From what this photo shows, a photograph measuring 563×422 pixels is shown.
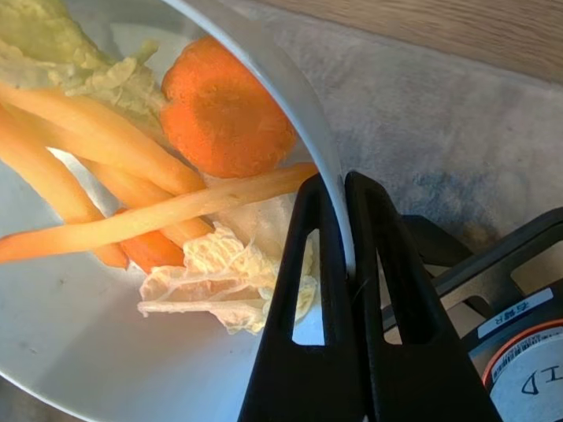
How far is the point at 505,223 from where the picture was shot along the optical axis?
30.01 inches

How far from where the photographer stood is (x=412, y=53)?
696 mm

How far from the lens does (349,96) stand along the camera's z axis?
731 mm

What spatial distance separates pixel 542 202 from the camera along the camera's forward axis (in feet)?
2.421

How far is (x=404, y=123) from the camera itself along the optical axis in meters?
0.733

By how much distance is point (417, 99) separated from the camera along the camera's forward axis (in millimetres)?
718

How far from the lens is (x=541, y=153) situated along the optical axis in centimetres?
71.6

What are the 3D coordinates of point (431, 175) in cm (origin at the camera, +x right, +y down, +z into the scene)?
(22.7, -5.4, 75.4)

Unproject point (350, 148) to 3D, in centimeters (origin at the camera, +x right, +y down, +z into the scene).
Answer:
(10.3, -9.3, 74.9)

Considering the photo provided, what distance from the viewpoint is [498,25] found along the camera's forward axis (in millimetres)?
663

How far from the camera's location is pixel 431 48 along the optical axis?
689 mm

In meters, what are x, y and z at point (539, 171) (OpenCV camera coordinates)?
(0.379, -0.058, 0.726)

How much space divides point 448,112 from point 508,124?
8.7 centimetres
